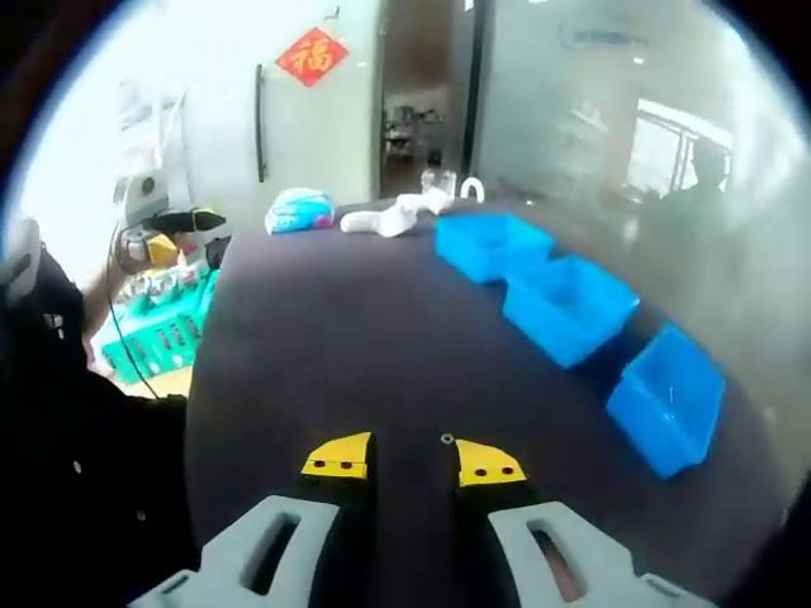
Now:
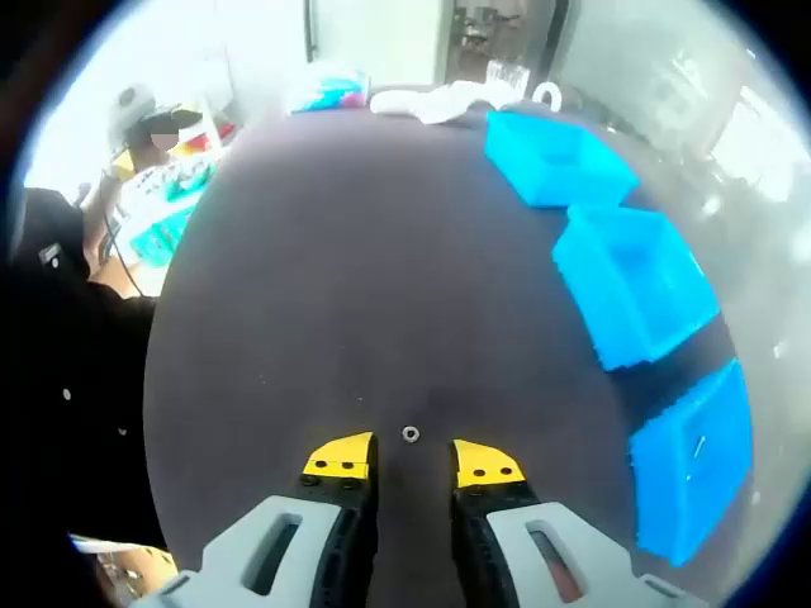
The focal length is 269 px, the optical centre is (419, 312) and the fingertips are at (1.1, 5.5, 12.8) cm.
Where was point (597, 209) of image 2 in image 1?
[527, 270]
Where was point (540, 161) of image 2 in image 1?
[480, 248]
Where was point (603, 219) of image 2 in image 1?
[533, 275]
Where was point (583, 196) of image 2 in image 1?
[517, 265]
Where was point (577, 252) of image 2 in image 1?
[521, 302]
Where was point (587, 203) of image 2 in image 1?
[521, 270]
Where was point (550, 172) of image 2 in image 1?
[490, 255]
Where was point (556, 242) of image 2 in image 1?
[504, 303]
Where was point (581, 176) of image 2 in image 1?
[513, 251]
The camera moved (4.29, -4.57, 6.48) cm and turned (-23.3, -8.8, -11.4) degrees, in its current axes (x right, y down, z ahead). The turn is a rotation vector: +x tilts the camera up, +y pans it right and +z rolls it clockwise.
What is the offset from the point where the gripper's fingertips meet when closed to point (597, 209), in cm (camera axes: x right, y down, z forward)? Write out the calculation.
In image 1: (527, 270)
Lens distortion: too large to triangulate
Depth by eye ≈ 16.6 cm
Right of the camera ≈ 13.9 cm
Down from the camera ≈ -8.1 cm
From the fingertips = (right, down, depth) - fingertips = (13.9, -8.1, 16.6) - (1.1, 5.5, 12.8) = (12.8, -13.6, 3.8) cm
Between the fingers? no
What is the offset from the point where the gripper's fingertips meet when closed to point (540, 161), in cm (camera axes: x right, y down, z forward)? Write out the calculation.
In image 1: (480, 248)
Lens distortion: too large to triangulate
Depth by eye ≈ 19.4 cm
Right of the camera ≈ 10.7 cm
Down from the camera ≈ -13.4 cm
From the fingertips = (right, down, depth) - fingertips = (10.7, -13.4, 19.4) - (1.1, 5.5, 12.8) = (9.6, -18.9, 6.6) cm
Between the fingers? no
